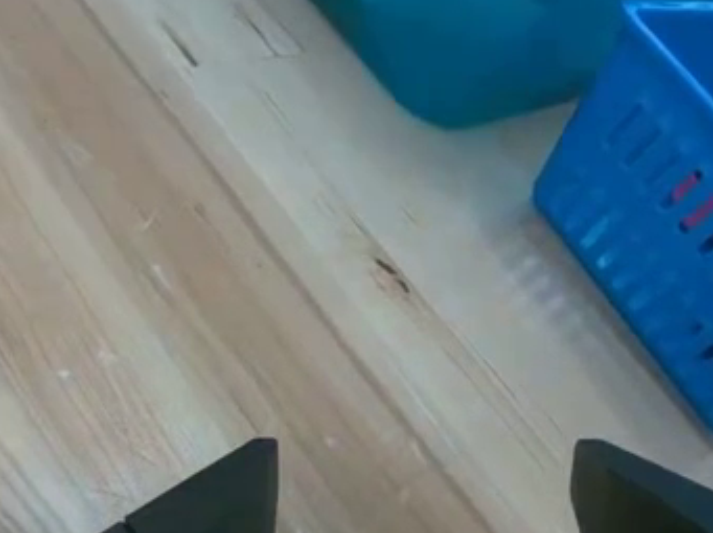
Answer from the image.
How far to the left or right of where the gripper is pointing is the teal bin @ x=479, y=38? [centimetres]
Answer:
right 1.9 centimetres
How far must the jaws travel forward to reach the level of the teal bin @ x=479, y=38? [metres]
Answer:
about 0.096 metres
